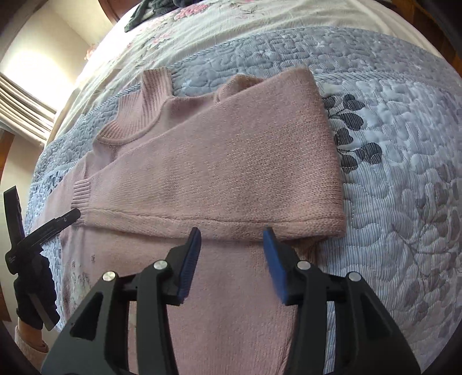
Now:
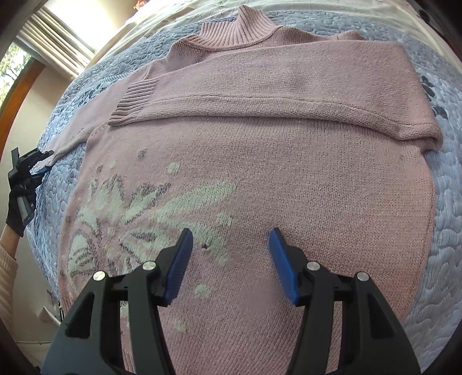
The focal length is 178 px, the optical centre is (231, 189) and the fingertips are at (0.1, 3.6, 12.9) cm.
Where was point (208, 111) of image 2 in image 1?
[118, 228]
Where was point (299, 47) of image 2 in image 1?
[178, 131]
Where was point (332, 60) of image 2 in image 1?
[203, 144]
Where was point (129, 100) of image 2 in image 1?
[77, 202]
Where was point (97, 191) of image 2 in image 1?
[76, 282]
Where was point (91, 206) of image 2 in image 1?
[76, 293]
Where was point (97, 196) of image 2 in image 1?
[77, 286]
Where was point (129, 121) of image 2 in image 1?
[81, 224]
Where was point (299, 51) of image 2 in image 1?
[176, 138]
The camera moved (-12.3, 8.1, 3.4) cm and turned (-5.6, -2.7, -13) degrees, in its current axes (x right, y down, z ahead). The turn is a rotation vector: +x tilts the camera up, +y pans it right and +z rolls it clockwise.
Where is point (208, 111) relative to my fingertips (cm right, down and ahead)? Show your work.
In image 1: (118, 228)
Lens distortion: too large to triangulate
Estimated depth ≈ 17.3 cm
Right of the camera ≈ -2.4 cm
Down from the camera ≈ -8.3 cm
From the fingertips = (right, down, depth) - fingertips = (-2.4, -8.3, 17.3) - (0.1, 3.6, 12.9) = (-2.5, -11.9, 4.4) cm
Between the fingers? no
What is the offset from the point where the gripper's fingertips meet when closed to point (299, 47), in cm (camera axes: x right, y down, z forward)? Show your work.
In image 1: (178, 131)
Lens distortion: too large to triangulate
Estimated depth ≈ 15.8 cm
Right of the camera ≈ 8.7 cm
Down from the camera ≈ -18.0 cm
From the fingertips = (right, down, depth) - fingertips = (8.7, -18.0, 15.8) - (0.1, 3.6, 12.9) = (8.6, -21.6, 2.9) cm
Between the fingers? no
